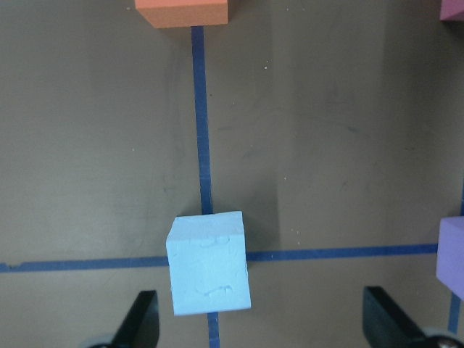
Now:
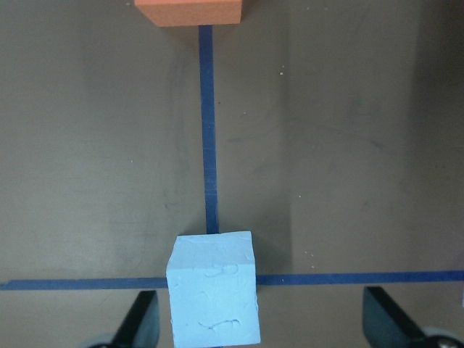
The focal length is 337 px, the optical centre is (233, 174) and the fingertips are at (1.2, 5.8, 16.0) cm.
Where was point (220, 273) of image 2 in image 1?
[214, 243]
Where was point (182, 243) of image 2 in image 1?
[179, 222]
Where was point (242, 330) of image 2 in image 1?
[234, 295]
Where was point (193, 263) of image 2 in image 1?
[189, 236]
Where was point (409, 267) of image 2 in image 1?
[386, 241]
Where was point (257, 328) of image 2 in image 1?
[248, 293]
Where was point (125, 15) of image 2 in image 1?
[126, 18]
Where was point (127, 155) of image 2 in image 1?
[129, 144]
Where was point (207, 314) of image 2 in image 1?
[203, 281]
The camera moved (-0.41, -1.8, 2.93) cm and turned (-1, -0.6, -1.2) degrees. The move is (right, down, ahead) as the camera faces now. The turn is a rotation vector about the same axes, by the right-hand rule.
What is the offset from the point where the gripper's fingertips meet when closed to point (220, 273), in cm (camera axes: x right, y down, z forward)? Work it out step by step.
Same point in image 1: (214, 243)
Lens distortion: small
With the camera's turn undone = (214, 243) rotated by (1, 0.6, 1.2) degrees = (216, 236)
Shift in y = 236 − 273 = -37 px
Pixels from centre = 236 − 174 = 62 px
Depth = (focal length × move down − pixels from centre × move ahead) ÷ shift = (337 × (-1.8) − 62 × 2.93) ÷ (-37) = (-606.6 − 181.66) ÷ (-37) = -788.26 ÷ (-37) = 21.3 cm
Right of the camera = (x − centre x) × depth ÷ focal length = (220 − 233) × 21.3 ÷ 337 = -0.8 cm
Down from the camera = (y − centre y) × depth ÷ focal length = (273 − 174) × 21.3 ÷ 337 = 6.3 cm
From the fingertips = (right, down, depth) − fingertips = (-0.8, 6.3, 21.3) − (1.2, 5.8, 16.0) = (-2.0, 0.5, 5.3) cm
Between the fingers? no
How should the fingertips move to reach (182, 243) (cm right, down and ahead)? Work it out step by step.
Same point in image 1: (179, 222)
Lens distortion: small
With the camera's turn undone = (179, 222) rotated by (1, 0.6, 1.2) degrees = (182, 215)
Shift in y = 215 − 243 = -28 px
Pixels from centre = 215 − 174 = 41 px
Depth = (focal length × move down − pixels from centre × move ahead) ÷ shift = (337 × (-1.8) − 41 × 2.93) ÷ (-28) = (-606.6 − 120.13) ÷ (-28) = -726.73 ÷ (-28) = 26.0 cm
Right of the camera = (x − centre x) × depth ÷ focal length = (182 − 233) × 26.0 ÷ 337 = -3.9 cm
Down from the camera = (y − centre y) × depth ÷ focal length = (243 − 174) × 26.0 ÷ 337 = 5.3 cm
From the fingertips = (right, down, depth) − fingertips = (-3.9, 5.3, 26.0) − (1.2, 5.8, 16.0) = (-5.1, -0.5, 10.0) cm
Between the fingers? no
